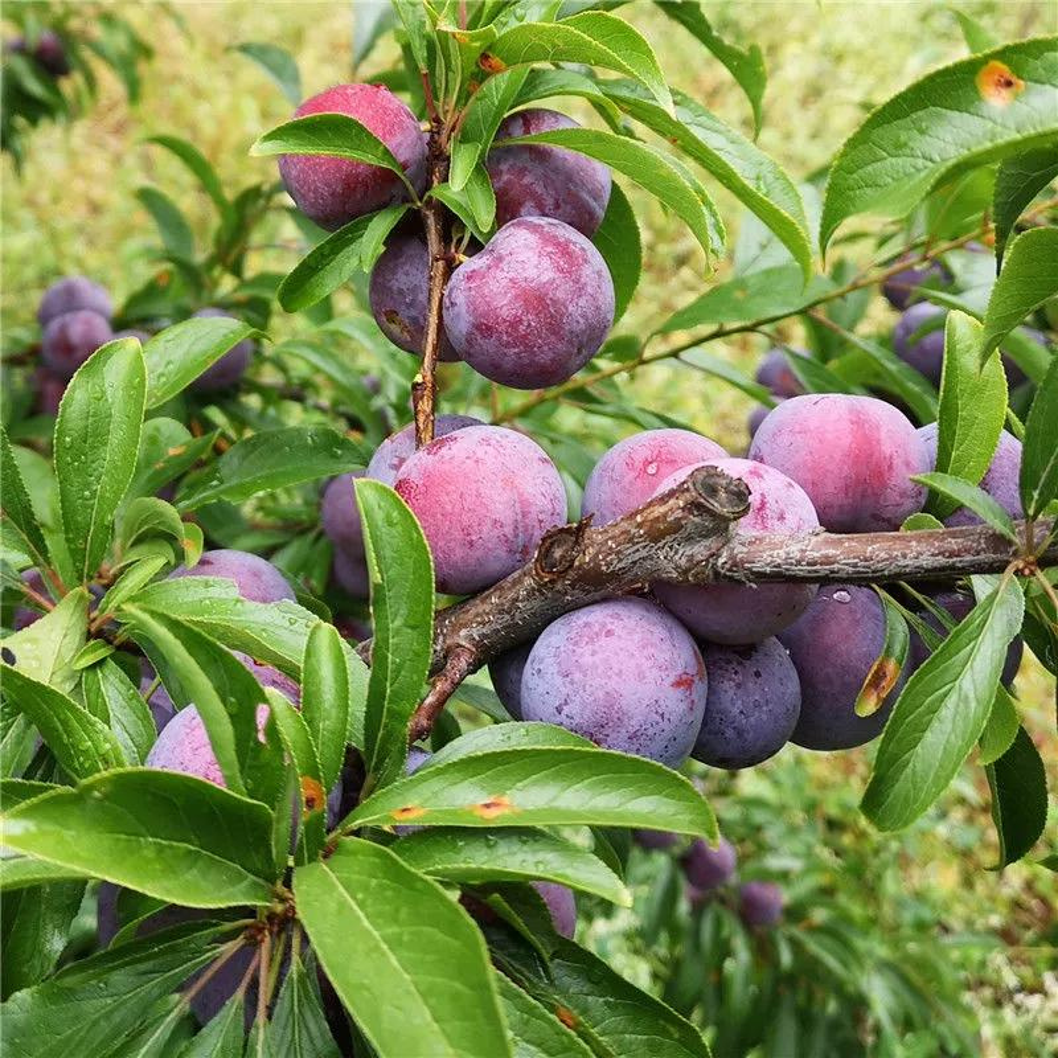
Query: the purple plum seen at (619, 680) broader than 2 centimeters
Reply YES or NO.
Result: YES
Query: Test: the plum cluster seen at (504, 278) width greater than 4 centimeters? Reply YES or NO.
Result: YES
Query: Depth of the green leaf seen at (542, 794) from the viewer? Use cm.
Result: 38.1
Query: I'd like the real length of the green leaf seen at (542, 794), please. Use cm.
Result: 7.6
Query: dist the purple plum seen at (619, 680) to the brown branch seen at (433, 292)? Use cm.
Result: 13.5
